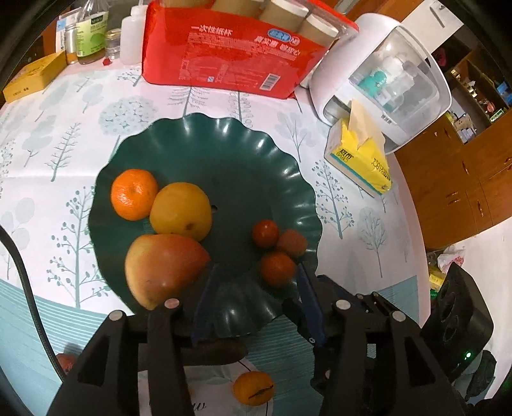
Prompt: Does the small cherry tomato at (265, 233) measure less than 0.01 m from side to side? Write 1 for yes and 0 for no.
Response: 0

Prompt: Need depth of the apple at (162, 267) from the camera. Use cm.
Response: About 11 cm.

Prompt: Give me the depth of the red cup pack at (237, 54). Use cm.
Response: About 21 cm.

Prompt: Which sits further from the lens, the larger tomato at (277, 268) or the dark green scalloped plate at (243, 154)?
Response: The dark green scalloped plate.

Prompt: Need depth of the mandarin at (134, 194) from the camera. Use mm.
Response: About 139 mm.

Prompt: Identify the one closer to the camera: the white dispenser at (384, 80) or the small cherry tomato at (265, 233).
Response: The small cherry tomato.

